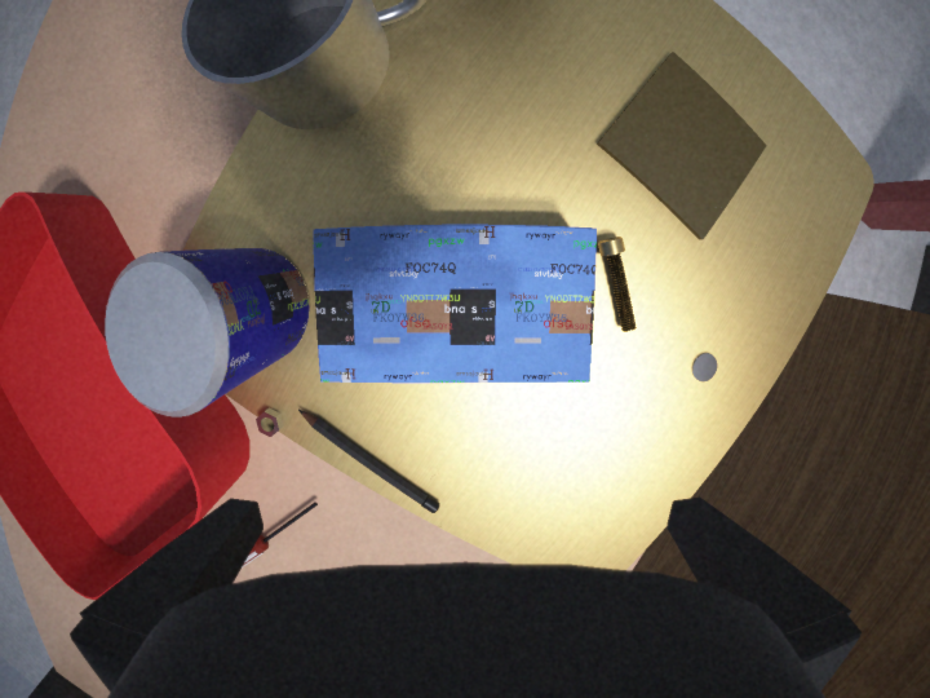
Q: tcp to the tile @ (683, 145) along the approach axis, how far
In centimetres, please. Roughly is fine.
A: 19 centimetres.
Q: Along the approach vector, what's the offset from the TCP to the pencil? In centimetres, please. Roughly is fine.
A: 18 centimetres.
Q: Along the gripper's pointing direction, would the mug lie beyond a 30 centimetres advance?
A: No.
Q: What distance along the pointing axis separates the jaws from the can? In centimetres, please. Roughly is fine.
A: 8 centimetres.
